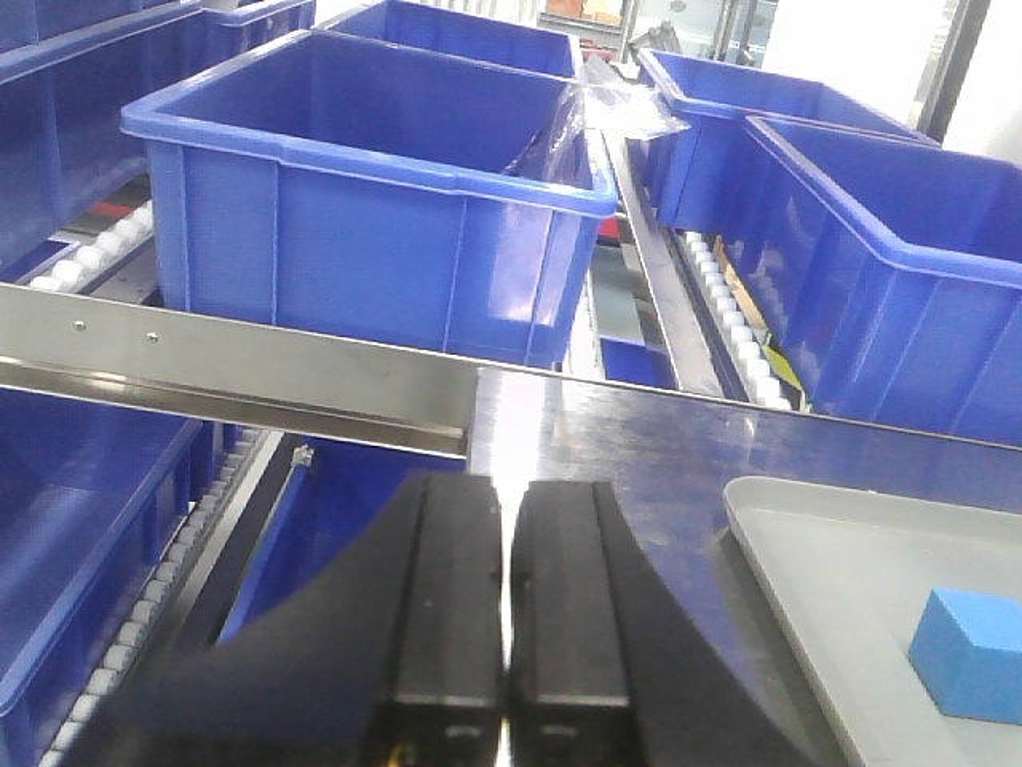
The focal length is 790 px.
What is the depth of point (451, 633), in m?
0.082
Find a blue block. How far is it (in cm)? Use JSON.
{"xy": [970, 649], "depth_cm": 31.0}
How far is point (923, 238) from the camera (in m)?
0.935
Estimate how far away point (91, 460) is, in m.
1.066
